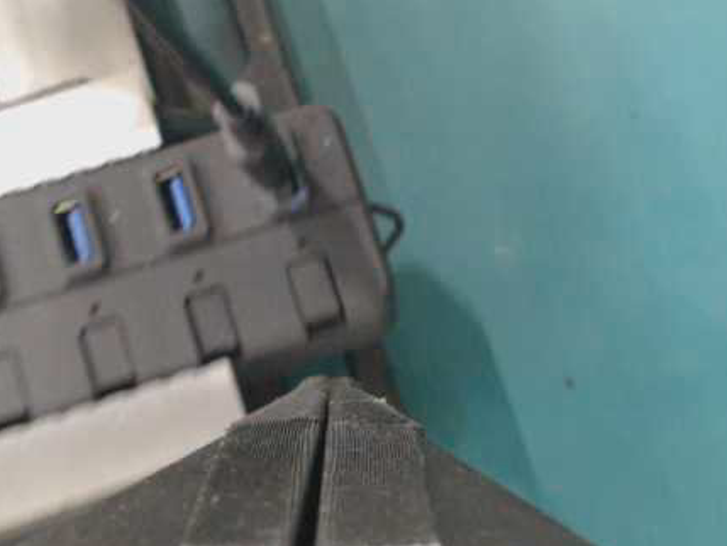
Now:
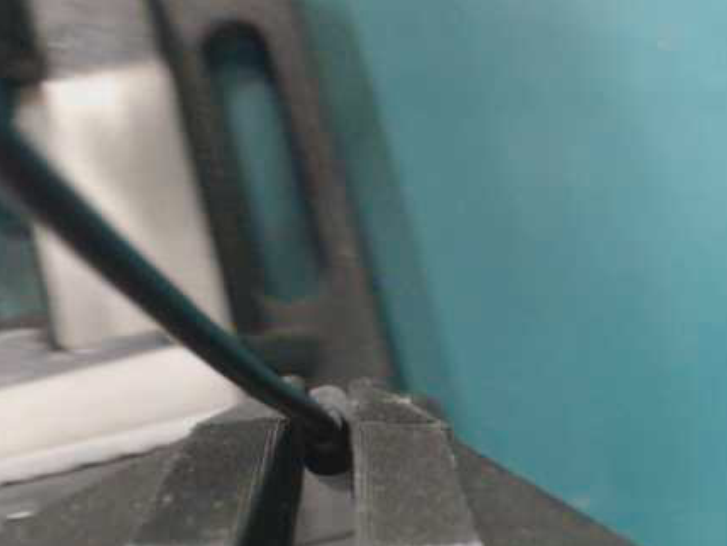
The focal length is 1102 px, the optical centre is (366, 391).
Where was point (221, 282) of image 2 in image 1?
[144, 57]
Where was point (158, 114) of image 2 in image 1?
out of view
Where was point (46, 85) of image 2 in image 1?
out of view
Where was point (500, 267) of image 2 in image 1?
[415, 49]
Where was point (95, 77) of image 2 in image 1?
out of view
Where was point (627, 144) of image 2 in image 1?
out of view
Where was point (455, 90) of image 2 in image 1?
out of view
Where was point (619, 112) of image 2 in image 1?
out of view
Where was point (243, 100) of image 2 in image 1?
out of view
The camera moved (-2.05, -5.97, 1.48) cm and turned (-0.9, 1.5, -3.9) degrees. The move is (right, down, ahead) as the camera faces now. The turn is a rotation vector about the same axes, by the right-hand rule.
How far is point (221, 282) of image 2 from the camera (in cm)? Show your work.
In image 1: (144, 57)
Lens distortion: small
Corrected for the turn = (144, 57) rotated by (0.9, -1.5, 3.9) degrees = (137, 21)
Parallax in y = 21 − 282 = -261 px
Pixels from centre = 21 − 391 = -370 px
Depth = (focal length × move down − pixels from centre × move ahead) ÷ parallax = (1102 × (-5.97) − (-370) × 1.48) ÷ (-261) = (-6578.94 − (-547.6)) ÷ (-261) = -6031.34 ÷ (-261) = 23.1 cm
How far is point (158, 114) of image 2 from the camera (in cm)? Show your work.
In image 1: out of view, so can't triangulate
Depth ≈ 23.5 cm
